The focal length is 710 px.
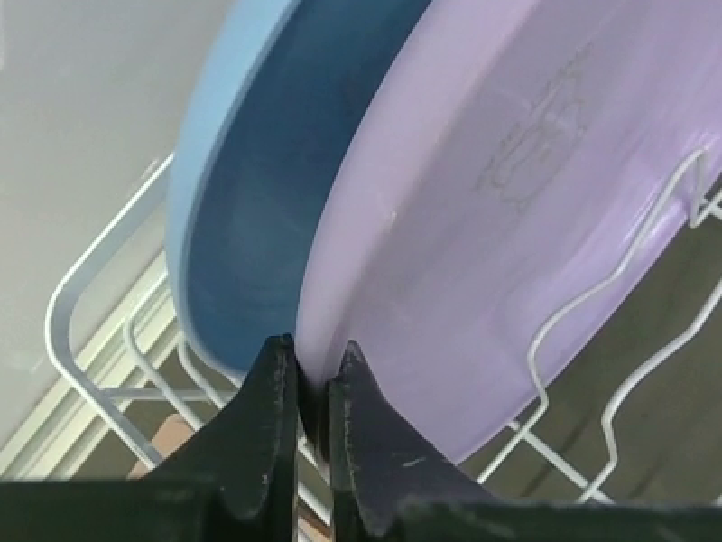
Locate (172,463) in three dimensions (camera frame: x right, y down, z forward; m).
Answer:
(-0.023, 0.023, 0.083)

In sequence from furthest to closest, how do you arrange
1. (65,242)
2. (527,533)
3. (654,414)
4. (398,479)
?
(65,242) → (654,414) → (398,479) → (527,533)

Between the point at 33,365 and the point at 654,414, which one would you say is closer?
the point at 654,414

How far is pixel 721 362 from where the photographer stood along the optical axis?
0.268 m

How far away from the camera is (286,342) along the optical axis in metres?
0.137

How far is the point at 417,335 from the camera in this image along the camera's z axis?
167 mm

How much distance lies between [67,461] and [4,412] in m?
0.053

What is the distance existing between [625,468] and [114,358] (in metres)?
0.247

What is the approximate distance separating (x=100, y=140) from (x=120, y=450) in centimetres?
14.9

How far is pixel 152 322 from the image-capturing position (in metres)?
0.358

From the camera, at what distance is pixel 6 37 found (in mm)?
251

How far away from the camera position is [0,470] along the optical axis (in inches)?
14.66

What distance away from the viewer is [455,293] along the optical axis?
0.169 meters

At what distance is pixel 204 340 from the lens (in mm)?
161

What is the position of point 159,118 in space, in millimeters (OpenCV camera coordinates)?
(-98, -74, 336)

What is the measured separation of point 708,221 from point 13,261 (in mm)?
300

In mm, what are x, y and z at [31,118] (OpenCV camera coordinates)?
(-136, -63, 280)

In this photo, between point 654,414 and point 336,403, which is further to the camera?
point 654,414

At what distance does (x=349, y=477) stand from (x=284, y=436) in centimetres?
1.7

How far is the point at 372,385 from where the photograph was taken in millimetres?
116

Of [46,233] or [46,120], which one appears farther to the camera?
[46,233]

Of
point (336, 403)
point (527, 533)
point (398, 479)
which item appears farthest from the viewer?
point (336, 403)

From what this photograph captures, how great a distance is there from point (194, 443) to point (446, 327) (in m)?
0.097
